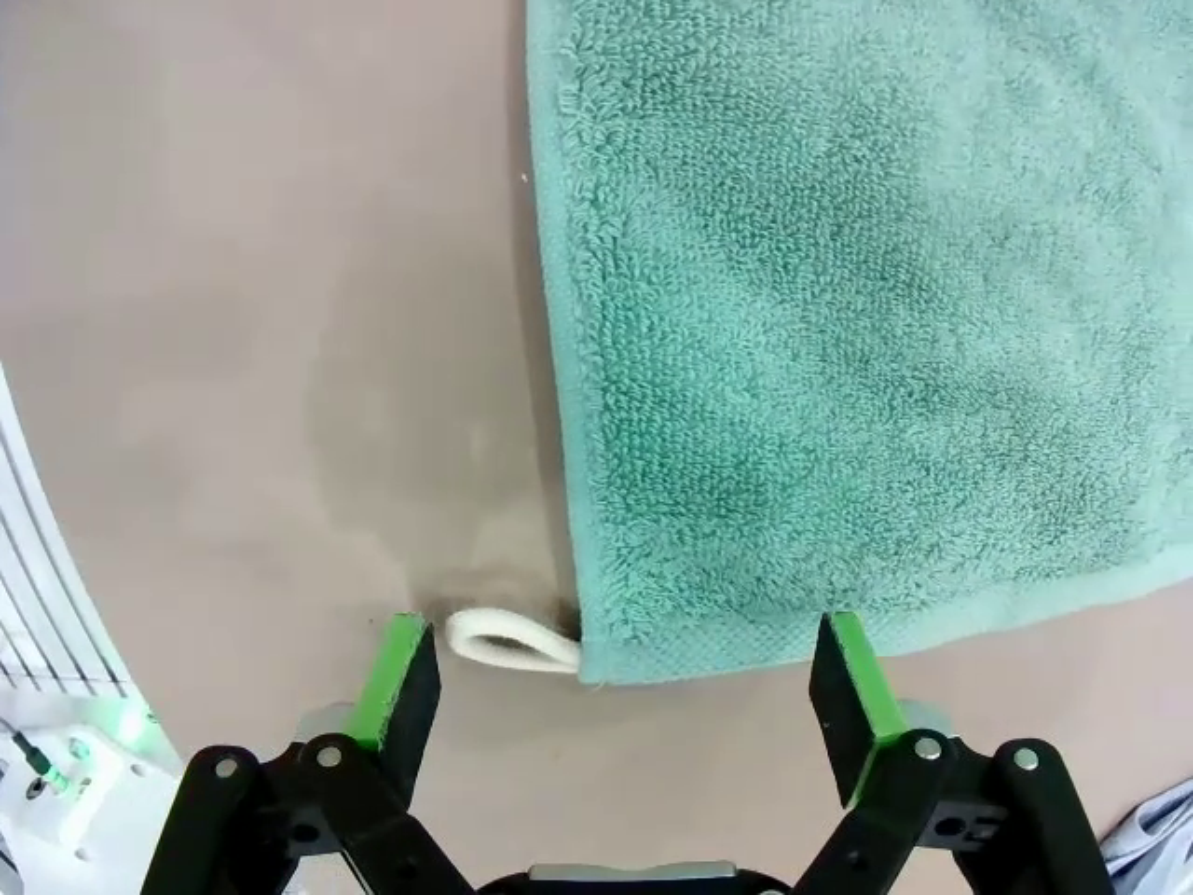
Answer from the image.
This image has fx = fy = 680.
1. To get the towel at (867, 247) more centred, should the arm rotate the camera a bit right?
Yes.
2. If the towel at (867, 247) were nudged away from the picture's centre line, which way would it travel, right or left?
Right.
